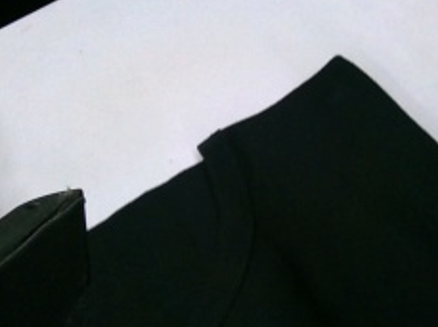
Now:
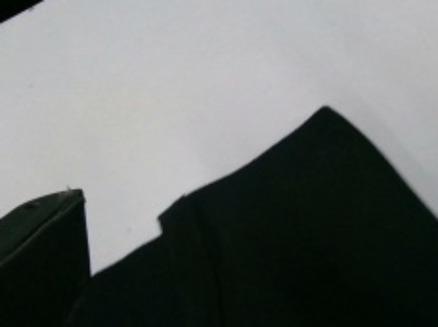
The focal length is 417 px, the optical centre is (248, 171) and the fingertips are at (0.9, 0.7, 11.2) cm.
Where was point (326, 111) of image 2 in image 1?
[339, 59]
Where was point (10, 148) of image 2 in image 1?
[65, 99]
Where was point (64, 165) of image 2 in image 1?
[113, 111]
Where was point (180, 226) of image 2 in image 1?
[218, 155]
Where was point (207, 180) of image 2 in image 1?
[239, 117]
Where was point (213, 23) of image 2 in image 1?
out of view
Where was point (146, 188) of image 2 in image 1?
[185, 125]
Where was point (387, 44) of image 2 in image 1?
[389, 10]
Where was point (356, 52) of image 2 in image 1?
[363, 16]
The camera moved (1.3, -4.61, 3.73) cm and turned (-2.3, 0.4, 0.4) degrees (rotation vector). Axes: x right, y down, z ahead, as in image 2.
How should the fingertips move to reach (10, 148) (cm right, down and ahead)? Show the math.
Match in image 1: (65, 99)
Lens distortion: small
With the camera's turn undone = (65, 99) rotated by (2.3, -0.4, -0.4) degrees = (60, 83)
Parallax in y = 83 − 148 = -65 px
Pixels from centre = 83 − 171 = -88 px
Depth = (focal length × move down − pixels from centre × move ahead) / parallax = (417 × (-4.61) − (-88) × 3.73) / (-65) = (-1922.37 − (-328.24)) / (-65) = -1594.13 / (-65) = 24.5 cm
Right of the camera = (x − centre x) × depth / focal length = (10 − 248) × 24.5 / 417 = -14.0 cm
Down from the camera = (y − centre y) × depth / focal length = (148 − 171) × 24.5 / 417 = -1.4 cm
Offset = (right, down, depth) − fingertips = (-14.0, -1.4, 24.5) − (0.9, 0.7, 11.2) = (-14.9, -2.1, 13.3) cm
Between the fingers? no
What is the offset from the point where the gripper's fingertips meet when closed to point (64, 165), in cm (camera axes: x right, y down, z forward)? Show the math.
Match in image 1: (113, 111)
Lens distortion: small
With the camera's turn undone = (113, 111) rotated by (2.3, -0.4, -0.4) degrees = (108, 95)
Parallax in y = 95 − 165 = -70 px
Pixels from centre = 95 − 171 = -76 px
Depth = (focal length × move down − pixels from centre × move ahead) / parallax = (417 × (-4.61) − (-76) × 3.73) / (-70) = (-1922.37 − (-283.48)) / (-70) = -1638.89 / (-70) = 23.4 cm
Right of the camera = (x − centre x) × depth / focal length = (64 − 248) × 23.4 / 417 = -10.3 cm
Down from the camera = (y − centre y) × depth / focal length = (165 − 171) × 23.4 / 417 = -0.3 cm
Offset = (right, down, depth) − fingertips = (-10.3, -0.3, 23.4) − (0.9, 0.7, 11.2) = (-11.2, -1.0, 12.2) cm
Between the fingers? no
